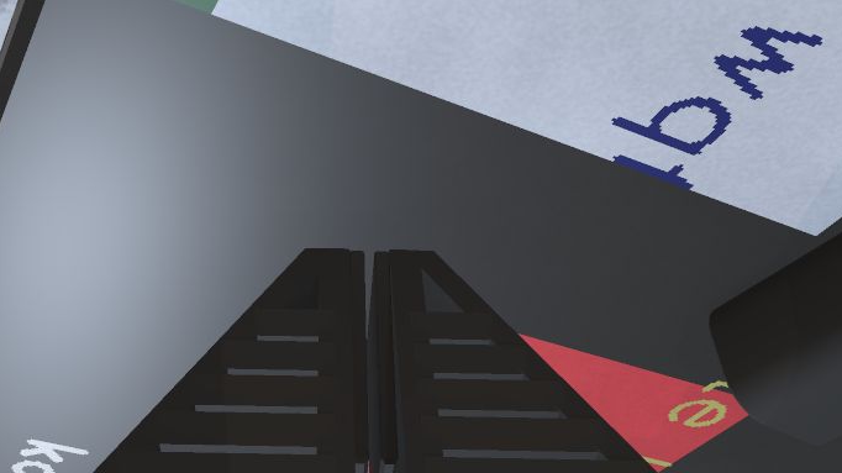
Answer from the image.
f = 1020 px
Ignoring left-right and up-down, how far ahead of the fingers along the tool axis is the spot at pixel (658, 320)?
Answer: 28mm
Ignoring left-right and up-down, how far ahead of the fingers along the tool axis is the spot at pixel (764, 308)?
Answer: 20mm
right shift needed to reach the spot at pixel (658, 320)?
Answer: yep
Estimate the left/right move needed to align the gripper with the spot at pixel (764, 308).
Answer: 60mm to the right
